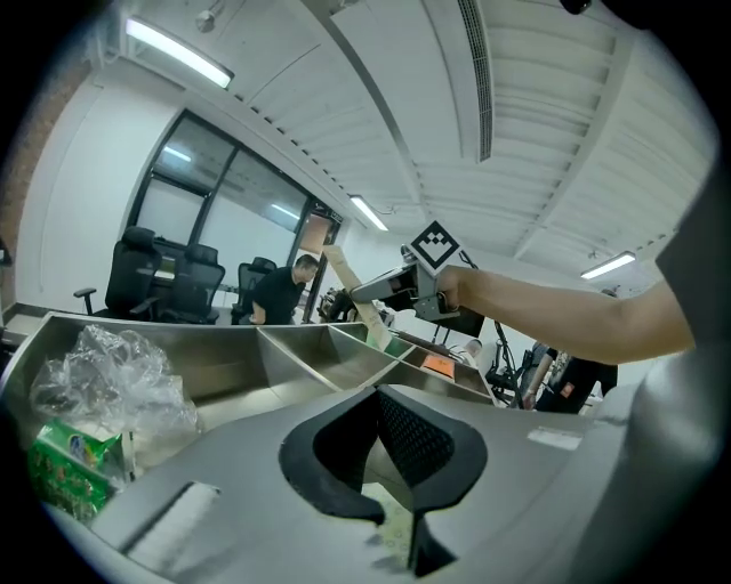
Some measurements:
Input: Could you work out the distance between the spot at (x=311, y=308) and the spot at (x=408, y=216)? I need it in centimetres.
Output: 293.6 cm
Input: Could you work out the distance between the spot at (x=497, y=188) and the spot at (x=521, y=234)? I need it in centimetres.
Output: 121.9 cm
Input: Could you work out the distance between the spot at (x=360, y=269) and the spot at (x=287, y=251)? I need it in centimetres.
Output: 180.8 cm
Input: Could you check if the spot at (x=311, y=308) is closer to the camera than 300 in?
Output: yes
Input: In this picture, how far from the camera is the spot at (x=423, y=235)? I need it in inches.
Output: 9.0 in
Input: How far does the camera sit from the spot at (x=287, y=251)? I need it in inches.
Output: 120.0 in
